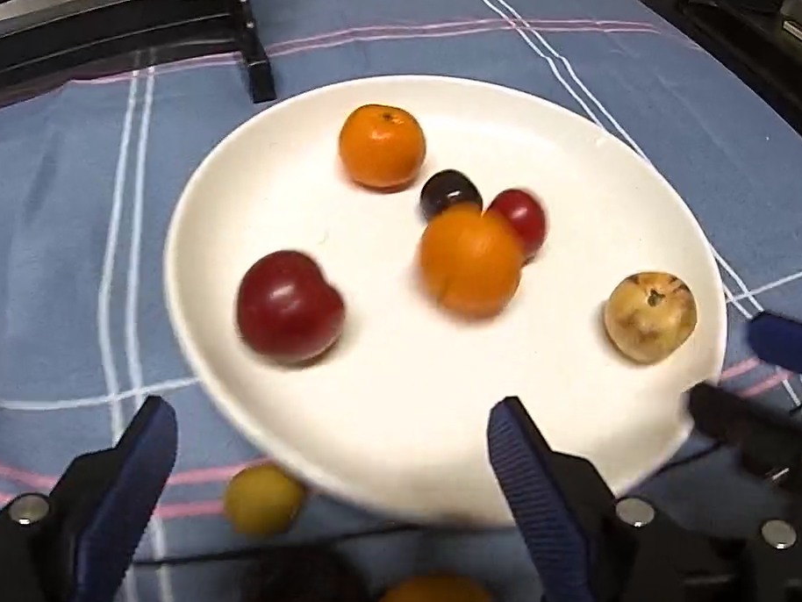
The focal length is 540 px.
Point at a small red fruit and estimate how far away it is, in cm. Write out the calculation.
Location: (521, 219)
Endpoints: (502, 191), (543, 242)
Apparent size = sqrt((543 - 502)**2 + (242 - 191)**2) = 65 px
Real size ~ 2.9 cm
Depth = focal length * real size / apparent size = 540 * 2.9 / 65 = 24.1 cm
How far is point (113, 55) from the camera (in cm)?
36.6
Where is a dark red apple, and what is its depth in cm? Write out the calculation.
Location: (289, 307)
Endpoints: (252, 266), (321, 356)
Apparent size = sqrt((321 - 252)**2 + (356 - 266)**2) = 113 px
Real size ~ 4.2 cm
Depth = focal length * real size / apparent size = 540 * 4.2 / 113 = 20.1 cm
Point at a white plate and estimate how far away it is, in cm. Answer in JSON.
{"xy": [594, 408], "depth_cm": 19.7}
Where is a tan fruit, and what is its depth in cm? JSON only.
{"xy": [651, 316], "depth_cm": 19.1}
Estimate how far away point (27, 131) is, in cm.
33.5
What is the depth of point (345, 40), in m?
0.391
